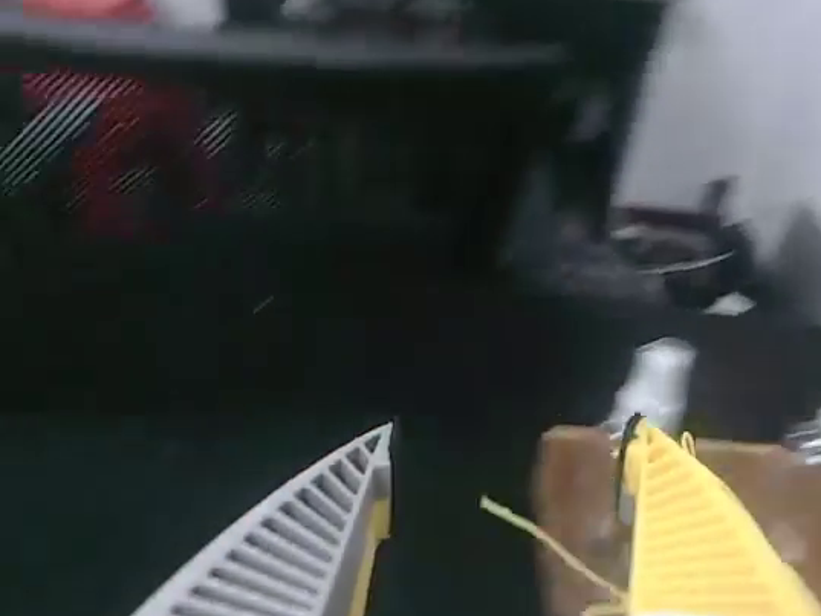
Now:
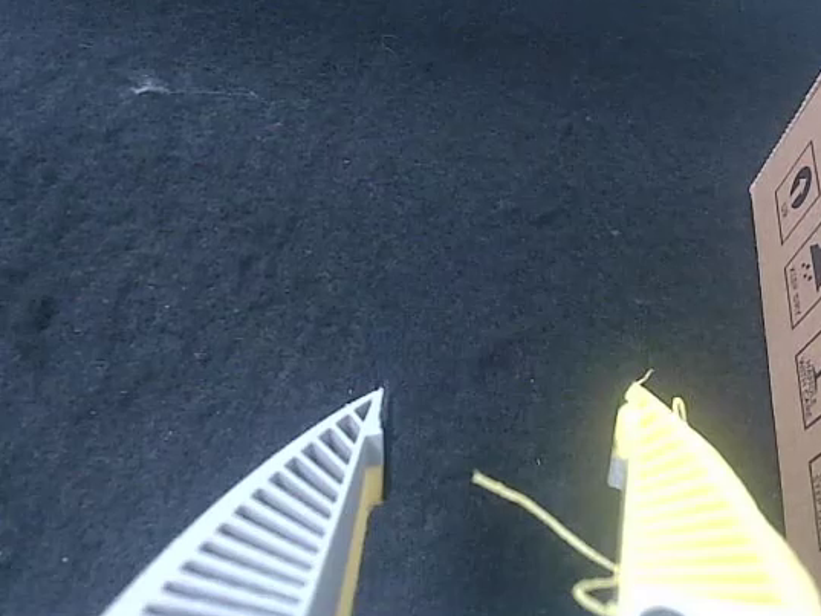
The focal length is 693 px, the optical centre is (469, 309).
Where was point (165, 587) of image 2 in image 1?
on the gripper
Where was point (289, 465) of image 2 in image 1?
on the gripper
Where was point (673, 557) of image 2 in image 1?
on the gripper
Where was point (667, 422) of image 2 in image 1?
on the gripper
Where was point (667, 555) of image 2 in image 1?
on the gripper
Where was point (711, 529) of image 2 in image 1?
on the gripper
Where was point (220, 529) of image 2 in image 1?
on the gripper
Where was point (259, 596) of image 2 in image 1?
on the gripper
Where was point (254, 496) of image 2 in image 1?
on the gripper
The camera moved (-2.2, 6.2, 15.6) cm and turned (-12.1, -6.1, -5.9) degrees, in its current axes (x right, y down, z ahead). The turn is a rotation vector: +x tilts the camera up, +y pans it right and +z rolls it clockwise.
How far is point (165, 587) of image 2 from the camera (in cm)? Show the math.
Same point in image 1: it moves with the camera, so can't triangulate
Depth ~ 8.3 cm
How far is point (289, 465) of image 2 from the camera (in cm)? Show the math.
Same point in image 1: it moves with the camera, so can't triangulate
Depth ~ 10.8 cm
